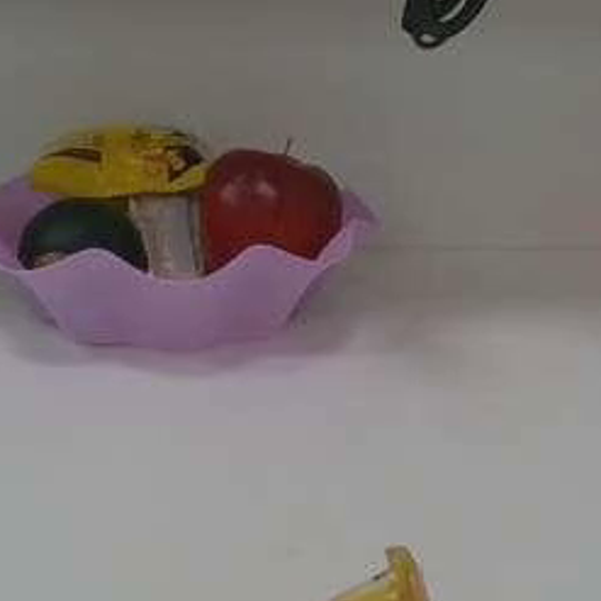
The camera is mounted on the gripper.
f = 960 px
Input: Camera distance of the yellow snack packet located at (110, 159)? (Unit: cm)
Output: 50 centimeters
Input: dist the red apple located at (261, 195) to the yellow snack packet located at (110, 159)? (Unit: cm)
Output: 9 centimeters
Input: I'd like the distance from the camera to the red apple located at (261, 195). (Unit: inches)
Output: 19 inches
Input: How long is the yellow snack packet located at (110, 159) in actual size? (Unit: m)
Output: 0.09 meters
